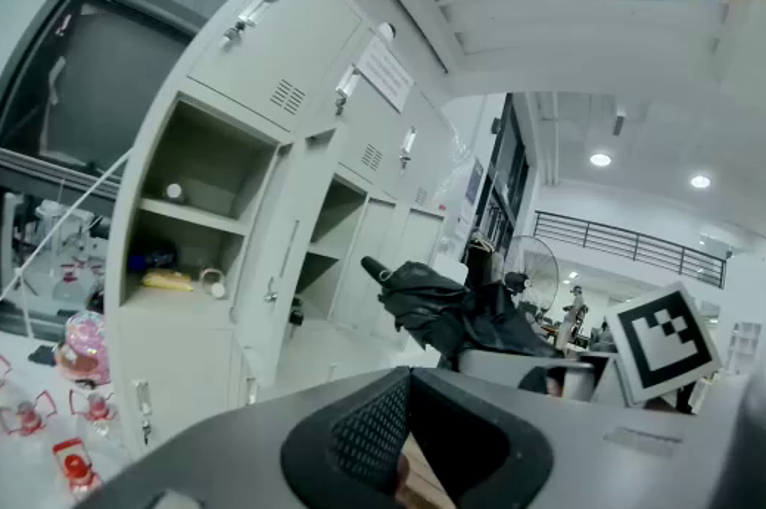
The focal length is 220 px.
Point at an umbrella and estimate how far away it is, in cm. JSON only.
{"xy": [450, 315], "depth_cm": 22.0}
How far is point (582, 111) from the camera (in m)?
3.106
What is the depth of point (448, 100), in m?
1.467
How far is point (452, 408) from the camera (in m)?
0.076
